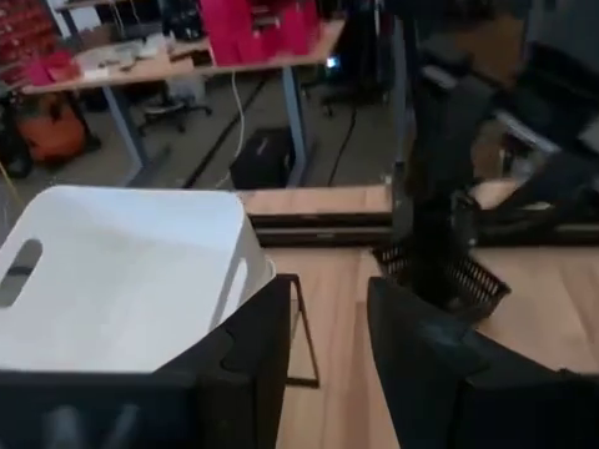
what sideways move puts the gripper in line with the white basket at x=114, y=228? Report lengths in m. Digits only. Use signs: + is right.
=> -0.180
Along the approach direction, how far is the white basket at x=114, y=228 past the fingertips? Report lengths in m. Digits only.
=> 0.249
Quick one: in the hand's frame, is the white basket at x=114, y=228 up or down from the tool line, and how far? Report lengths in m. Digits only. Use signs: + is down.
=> 0.071
